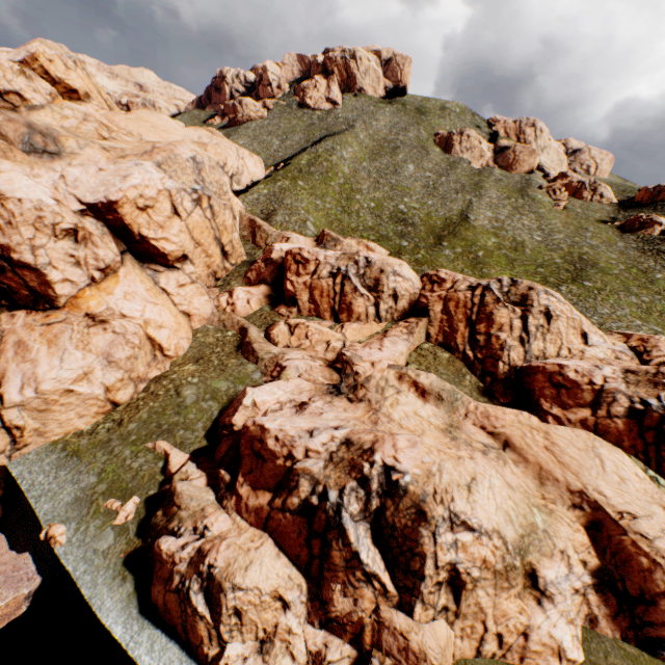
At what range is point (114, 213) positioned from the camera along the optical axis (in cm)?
3225

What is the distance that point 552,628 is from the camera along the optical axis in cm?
1708

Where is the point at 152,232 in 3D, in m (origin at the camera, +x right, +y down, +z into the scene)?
(-18.91, -10.52, 34.88)

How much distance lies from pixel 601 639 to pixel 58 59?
79.3 metres

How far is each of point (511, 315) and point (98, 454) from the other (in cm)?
3902

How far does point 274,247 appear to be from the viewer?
4612cm

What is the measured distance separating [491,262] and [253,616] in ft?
171

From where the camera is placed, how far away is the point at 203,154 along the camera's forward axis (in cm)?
4247

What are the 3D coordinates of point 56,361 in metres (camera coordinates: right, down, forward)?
(-22.60, 2.34, 27.23)

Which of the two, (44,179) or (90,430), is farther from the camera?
(44,179)

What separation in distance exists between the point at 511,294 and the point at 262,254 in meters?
34.7

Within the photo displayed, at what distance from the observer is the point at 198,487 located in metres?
22.3

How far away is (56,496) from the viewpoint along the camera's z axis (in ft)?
75.2

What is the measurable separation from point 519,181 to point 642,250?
2894 cm

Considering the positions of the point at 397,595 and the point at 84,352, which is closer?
the point at 397,595

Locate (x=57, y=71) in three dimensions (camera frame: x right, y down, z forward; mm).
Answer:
(-36911, -35097, 44656)

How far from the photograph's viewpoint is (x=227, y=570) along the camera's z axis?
16812mm

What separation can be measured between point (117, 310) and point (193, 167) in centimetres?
1990

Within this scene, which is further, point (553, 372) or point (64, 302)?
point (64, 302)

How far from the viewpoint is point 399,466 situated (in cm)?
1853

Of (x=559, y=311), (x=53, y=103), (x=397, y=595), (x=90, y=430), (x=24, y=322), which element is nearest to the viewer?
(x=397, y=595)

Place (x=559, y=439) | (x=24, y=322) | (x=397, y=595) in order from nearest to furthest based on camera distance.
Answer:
1. (x=397, y=595)
2. (x=559, y=439)
3. (x=24, y=322)

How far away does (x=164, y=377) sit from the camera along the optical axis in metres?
31.8
